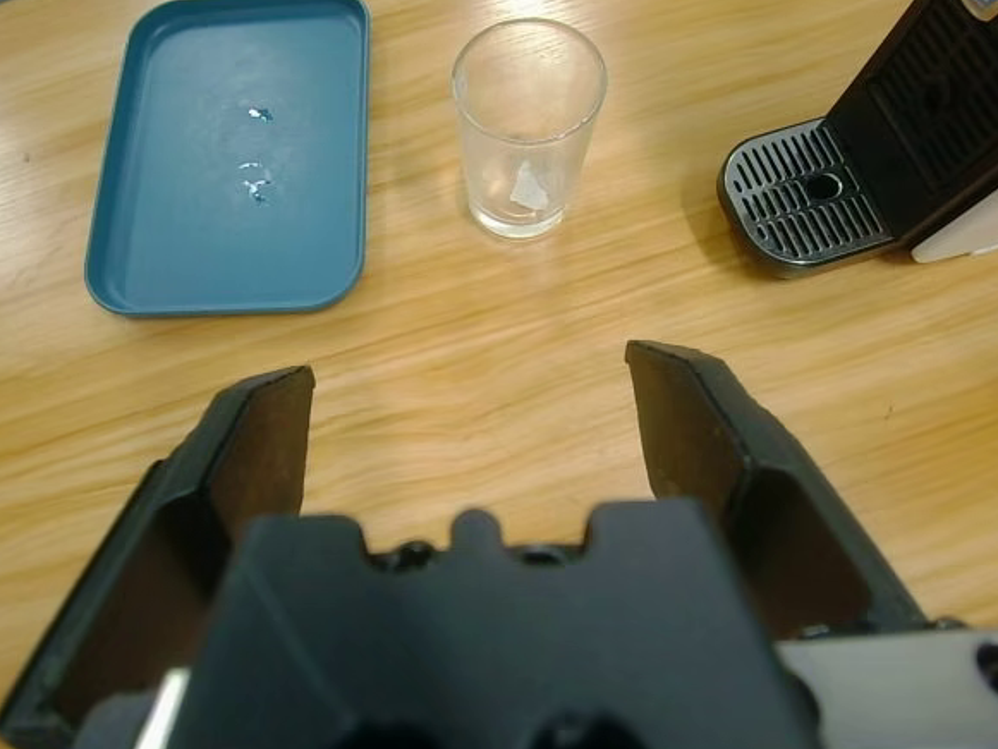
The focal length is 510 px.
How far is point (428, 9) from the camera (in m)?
0.354
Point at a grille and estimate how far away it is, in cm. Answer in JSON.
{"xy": [938, 90], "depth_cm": 22.1}
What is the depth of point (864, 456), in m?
0.271
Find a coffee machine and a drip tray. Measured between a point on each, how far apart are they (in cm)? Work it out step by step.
Coffee machine: at (899, 170), depth ≈ 25.4 cm
Drip tray: at (792, 196), depth ≈ 28.0 cm
Difference across the image ≈ 4.0 cm
Depth difference = 28.0 − 25.4 = 2.6 cm
Total distance = √(difference across the image² + depth difference²) = √(4.0² + 2.6²) = 4.8 cm
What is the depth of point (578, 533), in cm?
26.9
